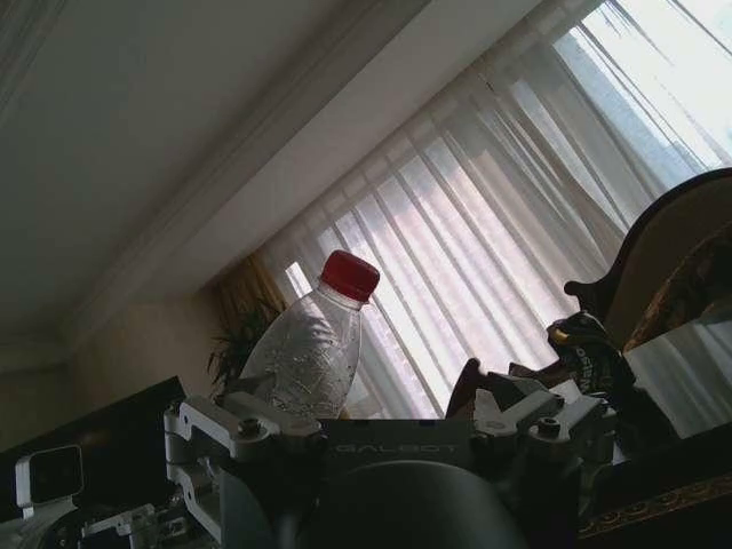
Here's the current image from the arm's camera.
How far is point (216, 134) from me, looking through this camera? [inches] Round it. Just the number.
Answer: 90
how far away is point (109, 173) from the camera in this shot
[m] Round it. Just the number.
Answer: 2.13
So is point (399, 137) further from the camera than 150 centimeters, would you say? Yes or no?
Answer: Yes.
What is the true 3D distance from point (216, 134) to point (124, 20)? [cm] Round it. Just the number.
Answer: 77
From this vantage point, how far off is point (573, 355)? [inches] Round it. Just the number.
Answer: 21
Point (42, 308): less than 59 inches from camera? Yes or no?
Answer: No.
